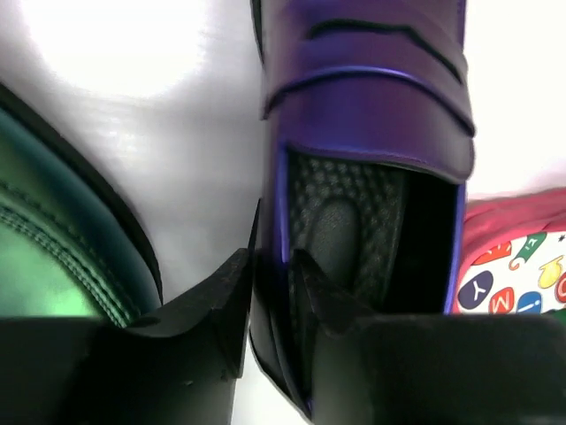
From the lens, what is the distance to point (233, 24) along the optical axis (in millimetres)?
162

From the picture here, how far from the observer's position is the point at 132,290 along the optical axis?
151 millimetres

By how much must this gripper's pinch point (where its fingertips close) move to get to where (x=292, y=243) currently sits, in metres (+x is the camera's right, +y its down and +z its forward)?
(0.009, -0.003, 0.024)

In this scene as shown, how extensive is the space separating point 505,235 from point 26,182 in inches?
9.62

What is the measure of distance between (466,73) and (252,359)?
20.2 cm

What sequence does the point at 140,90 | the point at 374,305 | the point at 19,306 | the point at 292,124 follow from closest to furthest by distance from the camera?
the point at 292,124, the point at 19,306, the point at 140,90, the point at 374,305

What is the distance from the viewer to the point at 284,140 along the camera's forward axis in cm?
10.8

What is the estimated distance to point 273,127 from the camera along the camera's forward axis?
112 millimetres

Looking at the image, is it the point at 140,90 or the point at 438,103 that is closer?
the point at 438,103

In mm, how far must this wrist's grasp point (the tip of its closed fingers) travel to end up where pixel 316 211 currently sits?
37

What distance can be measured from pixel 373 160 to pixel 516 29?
17.3 centimetres

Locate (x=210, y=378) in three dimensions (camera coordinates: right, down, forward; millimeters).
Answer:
(-17, 36, 77)

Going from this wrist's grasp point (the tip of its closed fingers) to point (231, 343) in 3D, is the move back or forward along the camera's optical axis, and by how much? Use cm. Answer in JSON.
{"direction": "back", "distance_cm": 4.5}

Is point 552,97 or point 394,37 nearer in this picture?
point 394,37

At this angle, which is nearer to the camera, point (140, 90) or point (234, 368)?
point (234, 368)

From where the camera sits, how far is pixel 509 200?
0.776ft

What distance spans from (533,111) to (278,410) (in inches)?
10.71

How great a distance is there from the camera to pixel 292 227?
0.172 m

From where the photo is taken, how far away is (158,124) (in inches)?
6.60

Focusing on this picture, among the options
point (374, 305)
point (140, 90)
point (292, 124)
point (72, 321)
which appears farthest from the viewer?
point (374, 305)

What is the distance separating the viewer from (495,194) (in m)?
0.240

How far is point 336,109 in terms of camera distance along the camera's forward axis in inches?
4.15

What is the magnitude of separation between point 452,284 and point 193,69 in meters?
0.152

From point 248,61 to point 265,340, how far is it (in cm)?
13.0

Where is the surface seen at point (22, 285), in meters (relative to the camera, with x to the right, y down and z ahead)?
(-0.098, 0.025, 0.128)

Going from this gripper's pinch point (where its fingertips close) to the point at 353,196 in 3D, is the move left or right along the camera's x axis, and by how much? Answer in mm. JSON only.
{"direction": "right", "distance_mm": 40}

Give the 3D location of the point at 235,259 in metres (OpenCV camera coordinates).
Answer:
(-0.018, 0.015, 0.125)
